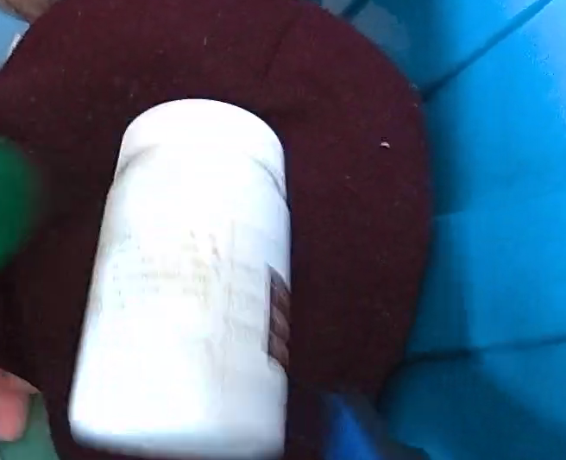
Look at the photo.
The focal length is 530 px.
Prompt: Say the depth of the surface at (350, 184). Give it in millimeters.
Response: The camera is 162 mm from the surface at (350, 184).

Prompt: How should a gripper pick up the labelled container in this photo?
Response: Grip it gently around its sides, without squeezing hard enough to dent it.

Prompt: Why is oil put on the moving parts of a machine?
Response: Oil reduces friction, so the parts move smoothly and wear out more slowly.

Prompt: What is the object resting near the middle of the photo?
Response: A white bottle

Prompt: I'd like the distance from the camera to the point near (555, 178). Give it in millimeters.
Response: Somewhere near 125 mm.

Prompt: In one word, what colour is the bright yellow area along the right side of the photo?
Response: Blue

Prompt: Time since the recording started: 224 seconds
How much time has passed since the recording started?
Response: 224 seconds

